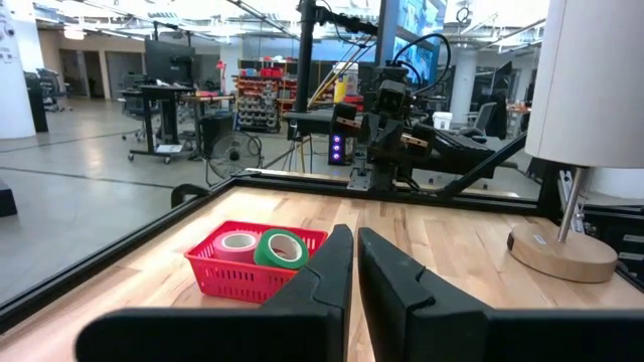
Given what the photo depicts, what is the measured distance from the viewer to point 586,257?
394 millimetres

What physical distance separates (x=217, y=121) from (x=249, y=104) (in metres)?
0.52

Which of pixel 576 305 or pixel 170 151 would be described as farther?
pixel 170 151

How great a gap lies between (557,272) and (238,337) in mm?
467

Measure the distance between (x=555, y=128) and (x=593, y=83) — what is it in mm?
64

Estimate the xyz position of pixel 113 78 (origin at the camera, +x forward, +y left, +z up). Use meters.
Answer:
(4.506, 2.955, 1.467)

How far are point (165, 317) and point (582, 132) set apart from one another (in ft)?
1.69

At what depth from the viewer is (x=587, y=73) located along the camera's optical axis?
1.302 feet

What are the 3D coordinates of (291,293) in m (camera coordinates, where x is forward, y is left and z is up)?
(0.064, 0.007, -0.021)

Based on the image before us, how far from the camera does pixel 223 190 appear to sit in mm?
610

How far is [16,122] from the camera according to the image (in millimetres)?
3631

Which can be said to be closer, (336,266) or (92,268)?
(336,266)

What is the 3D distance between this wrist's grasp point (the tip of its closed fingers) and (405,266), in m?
0.04

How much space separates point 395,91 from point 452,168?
0.29 m

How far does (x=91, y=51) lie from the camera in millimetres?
4390

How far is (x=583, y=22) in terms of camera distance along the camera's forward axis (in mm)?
388

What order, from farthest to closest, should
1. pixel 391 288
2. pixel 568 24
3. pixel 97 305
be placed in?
pixel 568 24, pixel 97 305, pixel 391 288

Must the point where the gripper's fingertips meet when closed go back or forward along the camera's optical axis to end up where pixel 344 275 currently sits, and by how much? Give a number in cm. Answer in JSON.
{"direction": "back", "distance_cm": 3.7}

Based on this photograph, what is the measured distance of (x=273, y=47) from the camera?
409.4 centimetres

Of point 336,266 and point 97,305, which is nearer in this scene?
point 336,266

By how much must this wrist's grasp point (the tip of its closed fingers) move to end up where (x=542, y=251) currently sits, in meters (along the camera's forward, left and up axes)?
(0.297, -0.264, -0.067)

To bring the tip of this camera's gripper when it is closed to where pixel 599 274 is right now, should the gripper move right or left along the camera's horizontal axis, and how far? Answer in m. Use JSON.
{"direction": "right", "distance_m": 0.316}

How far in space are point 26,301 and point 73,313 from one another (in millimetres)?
53

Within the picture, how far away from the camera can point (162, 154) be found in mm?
3253

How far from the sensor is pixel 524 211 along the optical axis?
0.56m

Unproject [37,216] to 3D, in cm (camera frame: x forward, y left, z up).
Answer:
(209.6, 186.7, -21.3)

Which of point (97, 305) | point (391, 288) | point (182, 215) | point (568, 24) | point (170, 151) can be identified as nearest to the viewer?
point (391, 288)
